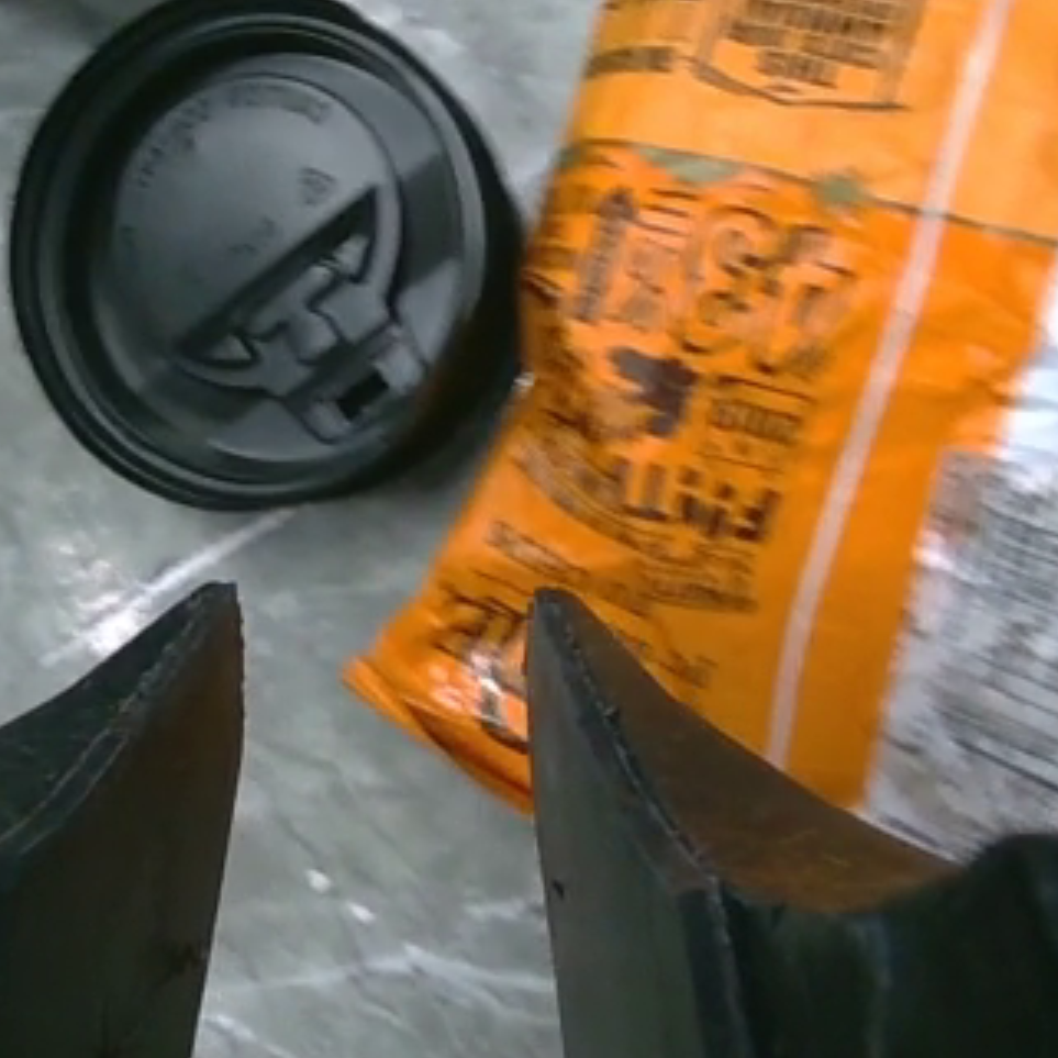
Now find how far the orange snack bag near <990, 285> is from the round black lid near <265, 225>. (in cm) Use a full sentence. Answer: The distance separating the round black lid near <265, 225> and the orange snack bag near <990, 285> is roughly 12.7cm.
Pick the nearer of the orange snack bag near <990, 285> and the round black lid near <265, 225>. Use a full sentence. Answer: Weighing the orange snack bag near <990, 285> against the round black lid near <265, 225> for camera distance, the nearer is the orange snack bag.
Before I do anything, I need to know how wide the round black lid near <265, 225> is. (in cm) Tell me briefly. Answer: For the round black lid near <265, 225>, the width is 9.3cm.
